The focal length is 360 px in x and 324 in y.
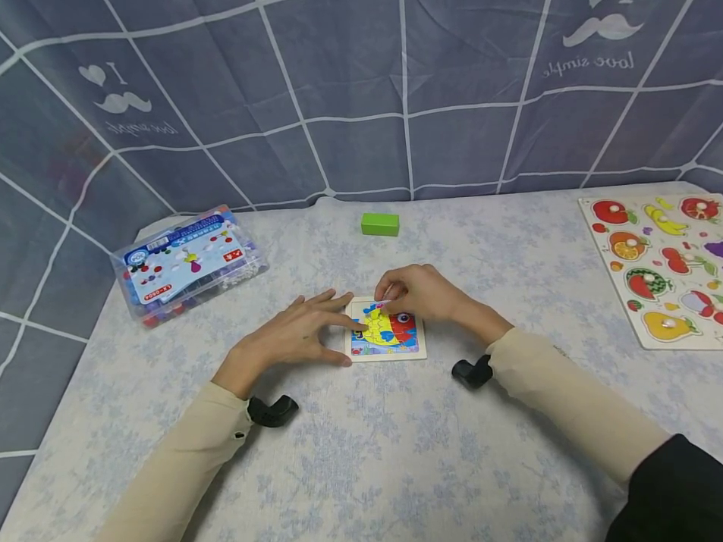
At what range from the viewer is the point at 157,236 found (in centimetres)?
60.8

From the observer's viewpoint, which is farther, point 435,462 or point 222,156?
point 222,156

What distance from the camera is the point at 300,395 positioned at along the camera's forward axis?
460mm

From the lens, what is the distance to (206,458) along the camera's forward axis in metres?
0.358

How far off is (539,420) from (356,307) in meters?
0.278

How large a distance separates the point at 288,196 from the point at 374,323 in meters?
0.332

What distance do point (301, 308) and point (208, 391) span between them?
14.6 cm

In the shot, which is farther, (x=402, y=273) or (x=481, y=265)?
(x=481, y=265)

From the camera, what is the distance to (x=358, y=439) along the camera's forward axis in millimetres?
424

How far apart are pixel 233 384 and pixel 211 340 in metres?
0.162

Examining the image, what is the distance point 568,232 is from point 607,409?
35.1 cm

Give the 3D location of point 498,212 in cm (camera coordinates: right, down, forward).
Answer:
(23.6, -11.1, 61.4)

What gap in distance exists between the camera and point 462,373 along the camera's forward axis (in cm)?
42.7

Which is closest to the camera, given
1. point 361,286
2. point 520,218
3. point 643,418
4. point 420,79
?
point 643,418

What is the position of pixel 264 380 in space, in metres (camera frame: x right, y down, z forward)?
(-0.128, 0.161, 0.472)

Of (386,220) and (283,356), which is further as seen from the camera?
(386,220)

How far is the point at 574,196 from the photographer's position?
0.618 metres

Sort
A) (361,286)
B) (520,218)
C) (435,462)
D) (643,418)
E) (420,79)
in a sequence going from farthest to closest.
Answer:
(520,218) → (361,286) → (420,79) → (435,462) → (643,418)

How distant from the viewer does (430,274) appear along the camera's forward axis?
17.46 inches

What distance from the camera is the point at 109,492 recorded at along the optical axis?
414mm

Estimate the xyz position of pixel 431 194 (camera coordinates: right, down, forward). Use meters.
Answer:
(0.127, -0.154, 0.653)

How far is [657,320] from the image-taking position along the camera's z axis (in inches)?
18.46

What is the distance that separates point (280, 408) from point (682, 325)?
1.699ft
